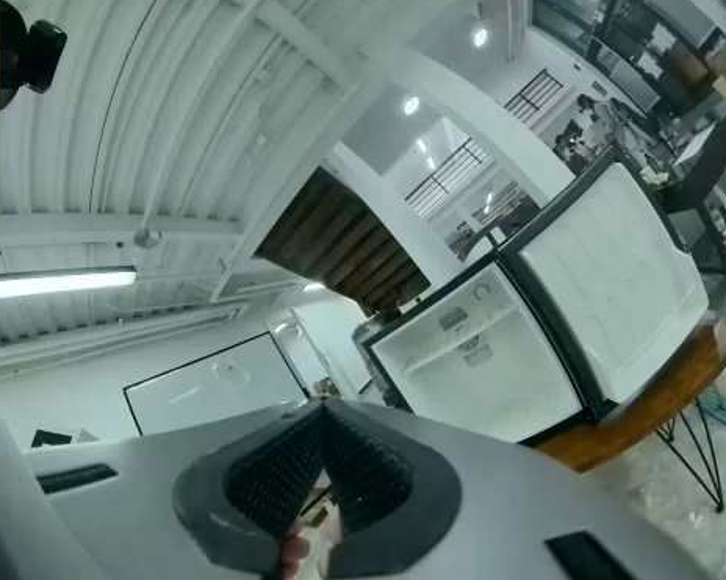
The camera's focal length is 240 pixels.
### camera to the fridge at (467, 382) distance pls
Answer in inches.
Approx. 29in.

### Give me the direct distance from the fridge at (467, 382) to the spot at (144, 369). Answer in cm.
Approx. 324cm.

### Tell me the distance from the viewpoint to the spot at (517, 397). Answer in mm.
Approx. 660mm.

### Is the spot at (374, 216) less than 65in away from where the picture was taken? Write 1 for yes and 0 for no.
0

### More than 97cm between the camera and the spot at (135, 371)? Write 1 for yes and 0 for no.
1

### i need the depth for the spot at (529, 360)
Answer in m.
Approx. 0.65m.

